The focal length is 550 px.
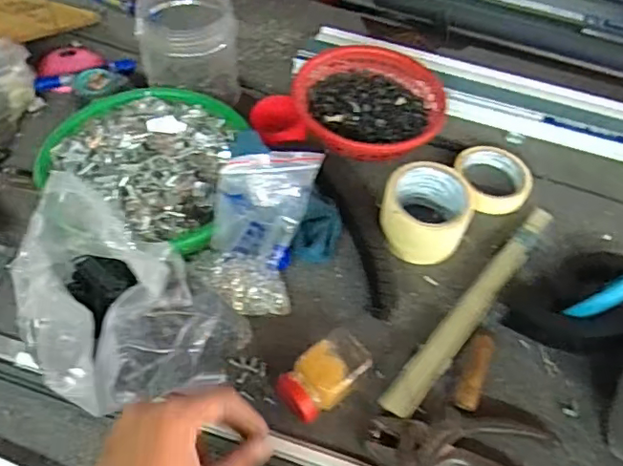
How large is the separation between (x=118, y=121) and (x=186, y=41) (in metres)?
0.13

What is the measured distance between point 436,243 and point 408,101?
9.45 inches

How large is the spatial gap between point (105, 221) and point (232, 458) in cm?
20.1

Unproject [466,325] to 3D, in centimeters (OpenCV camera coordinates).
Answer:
(16.4, 9.8, 58.4)

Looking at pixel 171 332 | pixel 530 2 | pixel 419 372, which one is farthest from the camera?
pixel 530 2

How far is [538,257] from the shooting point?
65.5cm

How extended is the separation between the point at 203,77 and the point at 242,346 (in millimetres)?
346

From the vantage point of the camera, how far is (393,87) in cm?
77.8

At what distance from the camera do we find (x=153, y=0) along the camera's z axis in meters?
0.68

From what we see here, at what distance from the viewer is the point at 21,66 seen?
27.95 inches

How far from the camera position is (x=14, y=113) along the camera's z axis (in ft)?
2.39

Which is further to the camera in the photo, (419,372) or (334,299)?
(334,299)

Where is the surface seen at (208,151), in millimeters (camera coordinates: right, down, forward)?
(-119, -94, 638)

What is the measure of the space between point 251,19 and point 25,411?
68.8cm

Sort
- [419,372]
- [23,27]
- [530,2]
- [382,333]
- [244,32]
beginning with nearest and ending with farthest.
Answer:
[419,372] → [382,333] → [23,27] → [244,32] → [530,2]

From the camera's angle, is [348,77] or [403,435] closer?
[403,435]

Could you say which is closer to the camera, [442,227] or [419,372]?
[419,372]

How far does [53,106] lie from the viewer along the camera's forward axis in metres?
0.77

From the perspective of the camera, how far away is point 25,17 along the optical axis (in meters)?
0.80

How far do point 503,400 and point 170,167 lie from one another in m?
0.43

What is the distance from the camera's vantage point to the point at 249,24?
3.003ft

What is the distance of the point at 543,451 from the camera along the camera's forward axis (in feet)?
1.73

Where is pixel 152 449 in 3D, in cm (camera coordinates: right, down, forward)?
(-10.1, 13.7, 34.9)
